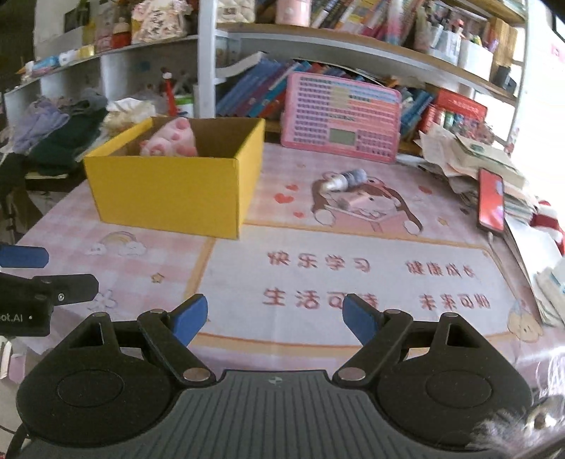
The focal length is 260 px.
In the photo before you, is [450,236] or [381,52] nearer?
[450,236]

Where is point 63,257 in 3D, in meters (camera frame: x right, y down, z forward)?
(-0.313, 0.034, 0.299)

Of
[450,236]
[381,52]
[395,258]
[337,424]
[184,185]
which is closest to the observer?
[337,424]

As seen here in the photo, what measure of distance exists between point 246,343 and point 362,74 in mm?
721

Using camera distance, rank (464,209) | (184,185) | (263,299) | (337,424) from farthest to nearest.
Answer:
(464,209)
(184,185)
(263,299)
(337,424)

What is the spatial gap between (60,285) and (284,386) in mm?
138

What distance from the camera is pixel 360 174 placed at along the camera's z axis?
502 millimetres

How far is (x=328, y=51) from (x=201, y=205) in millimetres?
745

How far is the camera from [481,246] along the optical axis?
0.39 meters

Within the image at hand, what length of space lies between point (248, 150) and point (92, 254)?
269 mm

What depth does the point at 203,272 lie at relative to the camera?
1.020ft

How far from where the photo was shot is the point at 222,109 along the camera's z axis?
0.72 m

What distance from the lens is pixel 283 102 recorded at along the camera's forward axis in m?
0.69

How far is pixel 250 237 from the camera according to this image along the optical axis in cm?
36.7

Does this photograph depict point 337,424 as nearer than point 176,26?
Yes

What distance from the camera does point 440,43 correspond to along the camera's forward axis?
43.9 cm

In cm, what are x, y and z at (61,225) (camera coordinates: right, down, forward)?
(-37.7, -1.8, 35.4)

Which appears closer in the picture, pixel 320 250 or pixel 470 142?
pixel 320 250

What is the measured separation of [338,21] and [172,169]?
0.63 meters

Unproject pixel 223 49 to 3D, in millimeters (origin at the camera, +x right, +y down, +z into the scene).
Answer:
(-171, -628, 718)

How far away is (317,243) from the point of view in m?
0.37

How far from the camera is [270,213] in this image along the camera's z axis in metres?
0.42

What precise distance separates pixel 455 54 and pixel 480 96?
0.40 meters
